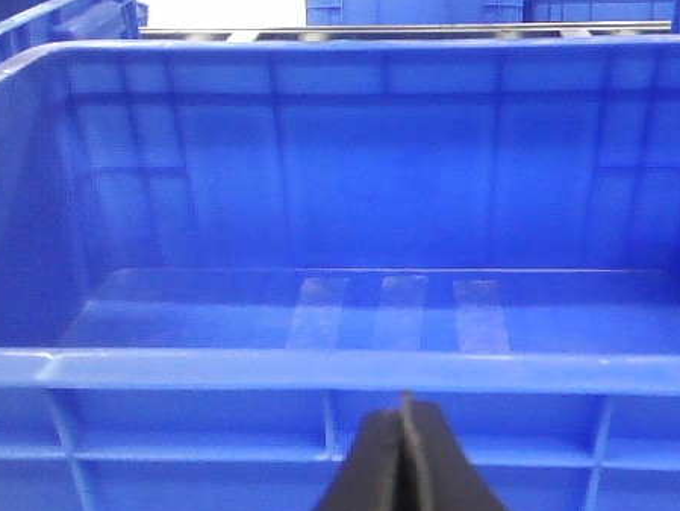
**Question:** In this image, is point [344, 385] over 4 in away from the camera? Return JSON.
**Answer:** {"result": true}

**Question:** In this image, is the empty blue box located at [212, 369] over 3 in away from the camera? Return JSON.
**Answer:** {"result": true}

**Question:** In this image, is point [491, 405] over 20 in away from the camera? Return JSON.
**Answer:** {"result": false}

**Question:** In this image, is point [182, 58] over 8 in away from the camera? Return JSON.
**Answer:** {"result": true}

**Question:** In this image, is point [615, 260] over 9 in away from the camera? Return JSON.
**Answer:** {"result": true}

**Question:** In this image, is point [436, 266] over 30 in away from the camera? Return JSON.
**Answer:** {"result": false}

